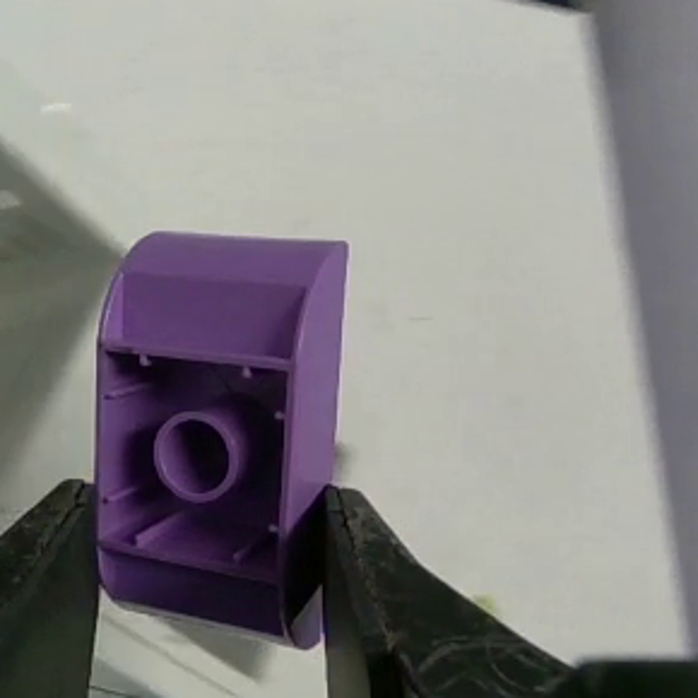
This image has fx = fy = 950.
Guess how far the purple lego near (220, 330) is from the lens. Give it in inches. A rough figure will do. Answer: 5 in from the camera.
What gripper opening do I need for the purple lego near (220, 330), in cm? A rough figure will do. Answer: Best guess: 4 cm.
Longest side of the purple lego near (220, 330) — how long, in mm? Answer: Best guess, 57 mm.
